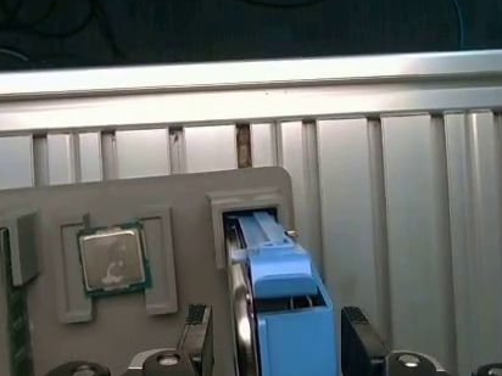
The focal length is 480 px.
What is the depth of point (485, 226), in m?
0.295
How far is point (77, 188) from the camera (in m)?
0.274
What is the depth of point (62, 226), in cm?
26.5
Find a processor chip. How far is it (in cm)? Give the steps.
Position in the image: (115, 263)
Edge pixels: (109, 227), (118, 293)
Size in pixels = sqrt((118 - 109)^2 + (293 - 227)^2) = 67 px
Real size ≈ 3.6 cm
Depth = focal length * real size / size in pixels = 480 * 3.6 / 67 = 25.8 cm
